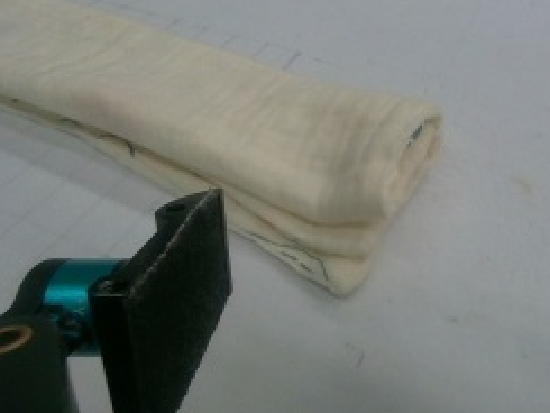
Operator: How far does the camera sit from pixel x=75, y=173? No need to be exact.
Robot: 207 mm
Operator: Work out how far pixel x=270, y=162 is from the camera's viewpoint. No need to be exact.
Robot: 171 mm
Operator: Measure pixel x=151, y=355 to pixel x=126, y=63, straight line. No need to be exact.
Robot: 179 mm
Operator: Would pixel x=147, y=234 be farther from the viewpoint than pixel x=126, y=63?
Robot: nope
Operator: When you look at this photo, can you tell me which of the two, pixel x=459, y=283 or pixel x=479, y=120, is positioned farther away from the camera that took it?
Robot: pixel x=479, y=120
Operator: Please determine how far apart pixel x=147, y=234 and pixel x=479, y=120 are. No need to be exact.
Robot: 147 mm
